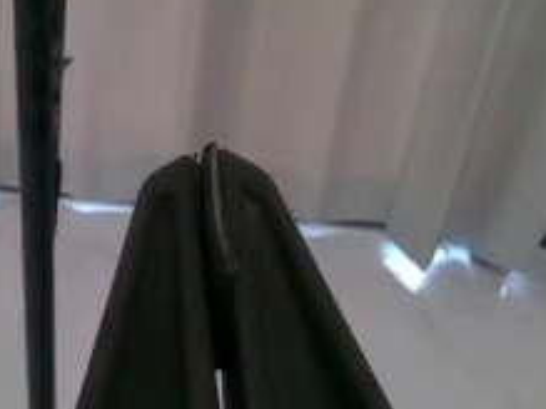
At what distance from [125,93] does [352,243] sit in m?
0.48

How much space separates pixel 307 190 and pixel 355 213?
10.1 centimetres

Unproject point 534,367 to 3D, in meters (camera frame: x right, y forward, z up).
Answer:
(0.380, 1.280, -0.243)

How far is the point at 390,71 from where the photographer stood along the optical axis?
52.52 inches

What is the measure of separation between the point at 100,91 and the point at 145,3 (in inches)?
6.77

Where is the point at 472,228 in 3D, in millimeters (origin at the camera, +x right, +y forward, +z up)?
(331, 1455, -41)

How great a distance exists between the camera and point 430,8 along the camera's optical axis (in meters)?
1.28

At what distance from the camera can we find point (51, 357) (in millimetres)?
563

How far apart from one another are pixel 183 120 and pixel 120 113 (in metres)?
0.13

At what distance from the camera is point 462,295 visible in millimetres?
1402

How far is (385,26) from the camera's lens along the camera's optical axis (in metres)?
1.29

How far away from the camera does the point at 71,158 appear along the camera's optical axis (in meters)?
1.37

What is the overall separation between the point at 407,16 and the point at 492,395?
0.57 m

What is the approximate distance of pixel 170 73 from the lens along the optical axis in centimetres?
128.8

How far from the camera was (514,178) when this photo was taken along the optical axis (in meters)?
1.37

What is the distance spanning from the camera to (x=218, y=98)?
1.30 metres

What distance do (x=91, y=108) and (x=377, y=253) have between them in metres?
0.56

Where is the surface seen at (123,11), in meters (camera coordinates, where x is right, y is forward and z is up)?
(-0.235, 1.238, 0.302)
